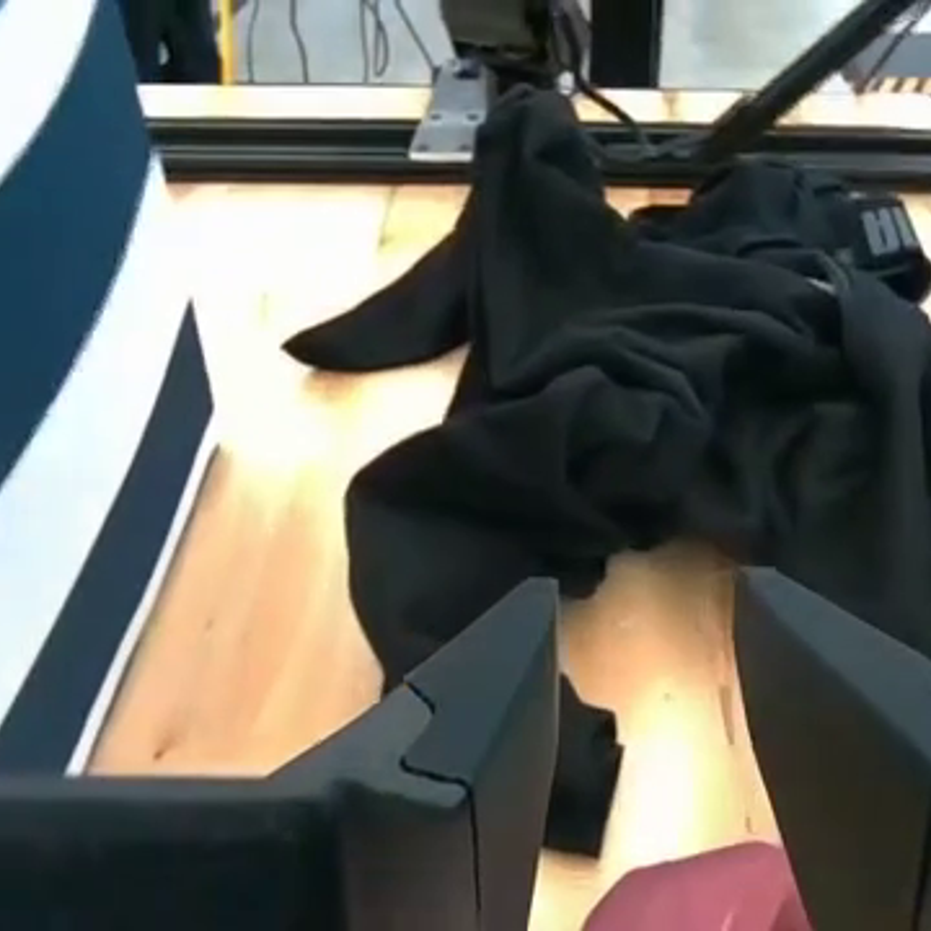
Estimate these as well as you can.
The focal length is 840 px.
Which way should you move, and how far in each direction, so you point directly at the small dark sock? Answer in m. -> 0.008 meters left and 0.158 meters down
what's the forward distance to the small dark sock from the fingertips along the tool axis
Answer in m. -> about 0.165 meters
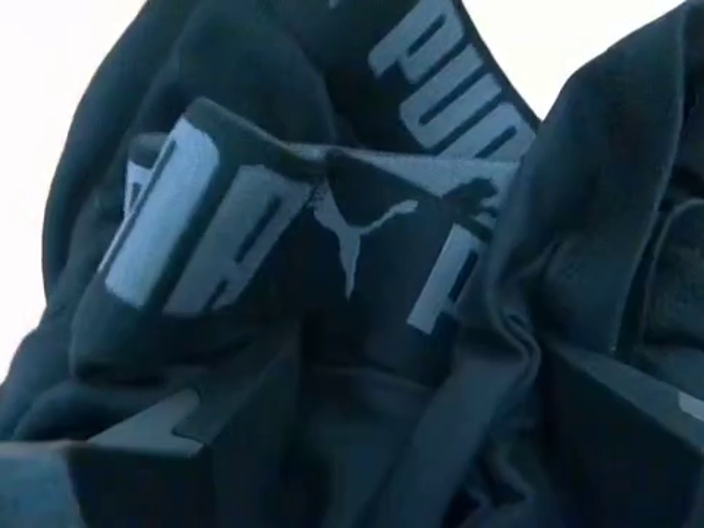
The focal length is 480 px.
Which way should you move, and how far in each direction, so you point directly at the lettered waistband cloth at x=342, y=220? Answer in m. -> 0.017 meters left and 0.031 meters up
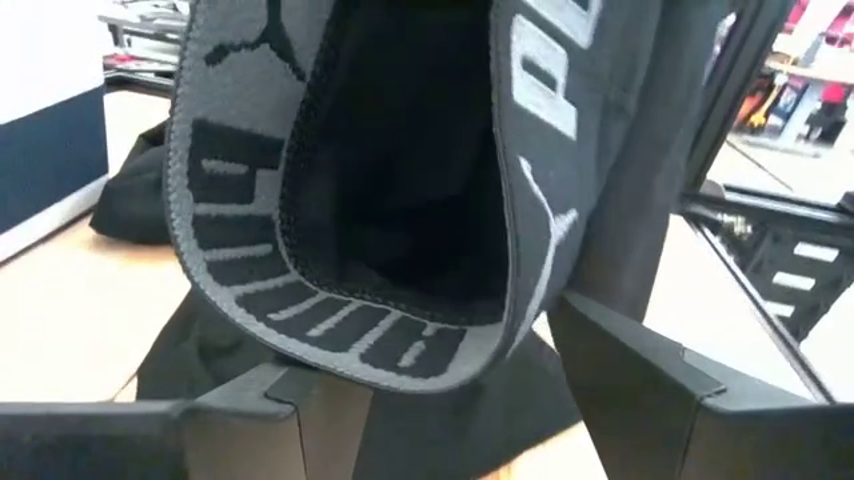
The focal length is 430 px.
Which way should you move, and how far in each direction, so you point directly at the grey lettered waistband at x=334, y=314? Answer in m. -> 0.030 meters left and 0.011 meters up
